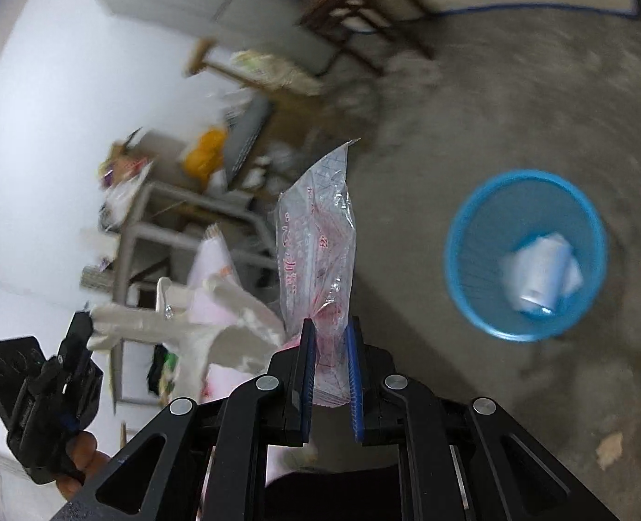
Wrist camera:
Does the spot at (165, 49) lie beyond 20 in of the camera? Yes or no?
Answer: Yes.
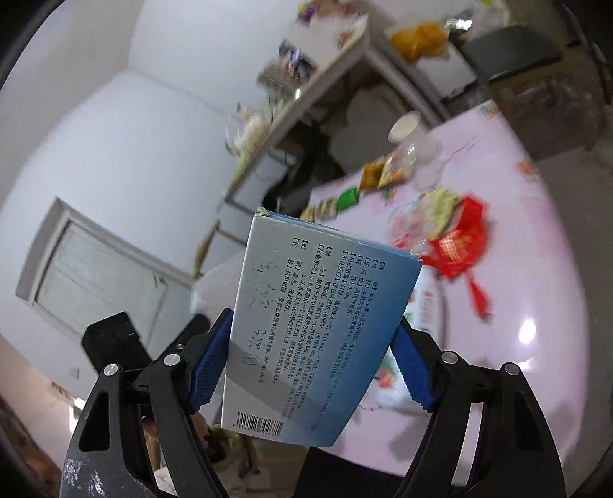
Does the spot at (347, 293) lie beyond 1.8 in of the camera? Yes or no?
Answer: Yes.
